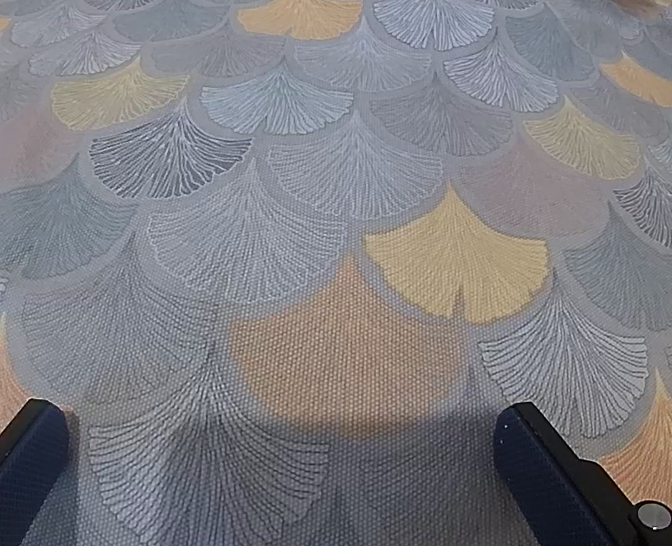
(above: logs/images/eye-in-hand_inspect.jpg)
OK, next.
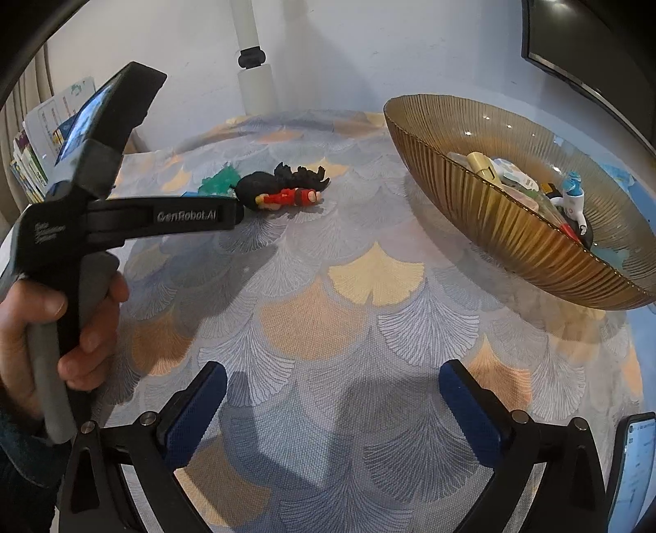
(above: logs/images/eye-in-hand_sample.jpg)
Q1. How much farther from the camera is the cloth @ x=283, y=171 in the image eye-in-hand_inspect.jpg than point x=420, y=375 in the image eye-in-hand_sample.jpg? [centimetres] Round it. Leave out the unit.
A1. 5

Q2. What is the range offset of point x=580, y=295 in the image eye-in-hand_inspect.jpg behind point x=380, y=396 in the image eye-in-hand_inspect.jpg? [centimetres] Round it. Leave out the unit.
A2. 2

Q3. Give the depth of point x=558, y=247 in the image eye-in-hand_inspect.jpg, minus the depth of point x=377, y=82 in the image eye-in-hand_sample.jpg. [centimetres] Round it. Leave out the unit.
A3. -13

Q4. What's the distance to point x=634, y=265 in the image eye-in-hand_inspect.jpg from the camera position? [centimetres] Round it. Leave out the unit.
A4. 15

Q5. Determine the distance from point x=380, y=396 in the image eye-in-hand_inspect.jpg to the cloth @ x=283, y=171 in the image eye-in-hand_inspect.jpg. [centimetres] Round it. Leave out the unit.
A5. 8

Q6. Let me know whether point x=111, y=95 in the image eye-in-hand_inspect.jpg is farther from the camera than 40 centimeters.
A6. no

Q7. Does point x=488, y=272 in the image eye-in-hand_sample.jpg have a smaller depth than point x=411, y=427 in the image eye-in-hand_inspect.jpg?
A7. no

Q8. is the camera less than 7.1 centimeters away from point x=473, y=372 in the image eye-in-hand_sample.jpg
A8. no

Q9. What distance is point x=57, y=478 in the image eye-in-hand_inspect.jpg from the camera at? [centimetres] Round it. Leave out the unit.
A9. 9

